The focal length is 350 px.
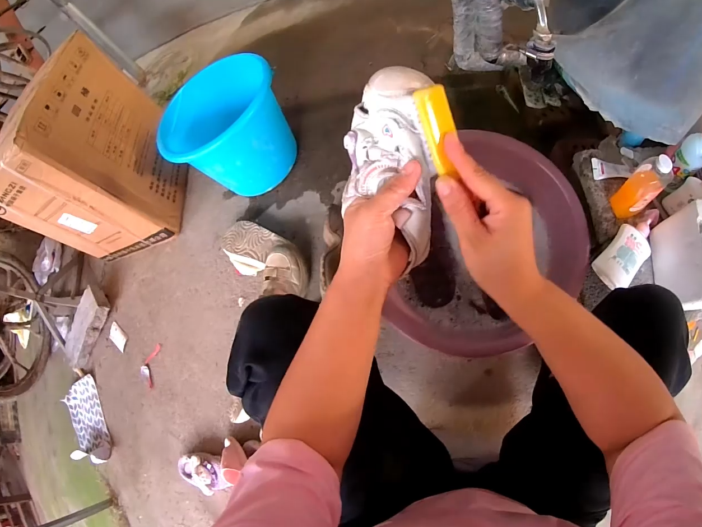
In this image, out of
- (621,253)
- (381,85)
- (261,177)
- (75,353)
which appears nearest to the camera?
(381,85)

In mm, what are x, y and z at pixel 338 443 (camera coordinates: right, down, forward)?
(-15, 168, 292)

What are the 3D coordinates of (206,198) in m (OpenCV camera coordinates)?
(-0.479, -0.213, 1.046)

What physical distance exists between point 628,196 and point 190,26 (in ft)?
6.483

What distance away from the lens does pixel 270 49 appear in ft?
3.761

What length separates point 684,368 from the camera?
22.0 cm

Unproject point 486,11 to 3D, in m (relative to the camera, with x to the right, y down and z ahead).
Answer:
(0.229, -0.455, 0.458)

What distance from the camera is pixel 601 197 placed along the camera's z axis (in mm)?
520

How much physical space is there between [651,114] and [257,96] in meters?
0.790

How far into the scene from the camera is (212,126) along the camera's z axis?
28.48 inches

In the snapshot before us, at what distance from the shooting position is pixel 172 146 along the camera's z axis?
2.470 ft

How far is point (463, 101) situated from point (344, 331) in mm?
988

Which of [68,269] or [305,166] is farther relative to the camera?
[68,269]

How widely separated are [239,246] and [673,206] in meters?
1.042

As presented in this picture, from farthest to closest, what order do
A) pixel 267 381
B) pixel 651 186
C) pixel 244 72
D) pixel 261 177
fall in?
pixel 261 177 → pixel 244 72 → pixel 651 186 → pixel 267 381

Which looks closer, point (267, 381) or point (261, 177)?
point (267, 381)

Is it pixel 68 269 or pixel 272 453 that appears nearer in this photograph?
pixel 272 453

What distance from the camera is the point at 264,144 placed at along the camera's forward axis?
0.783m

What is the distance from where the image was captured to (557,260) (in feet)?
2.106

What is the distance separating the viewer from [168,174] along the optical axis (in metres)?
0.991

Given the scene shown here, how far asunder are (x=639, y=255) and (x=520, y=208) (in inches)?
17.92

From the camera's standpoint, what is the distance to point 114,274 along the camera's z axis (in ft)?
3.564

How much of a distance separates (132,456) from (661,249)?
1580 mm
